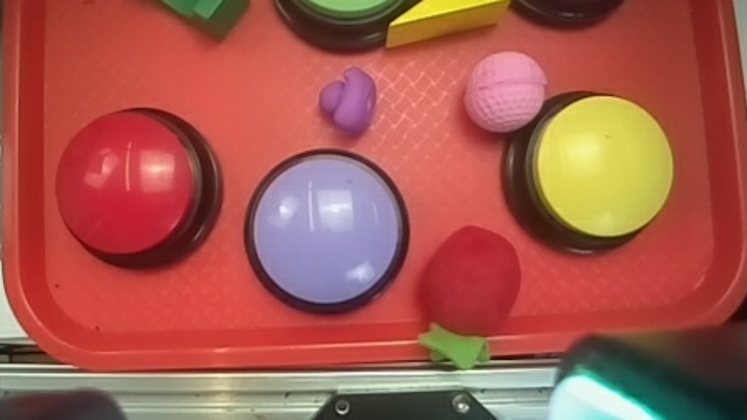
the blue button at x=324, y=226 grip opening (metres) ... 0.078
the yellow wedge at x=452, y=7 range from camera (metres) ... 0.276
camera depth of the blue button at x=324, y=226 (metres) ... 0.265
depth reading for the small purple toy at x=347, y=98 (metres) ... 0.275
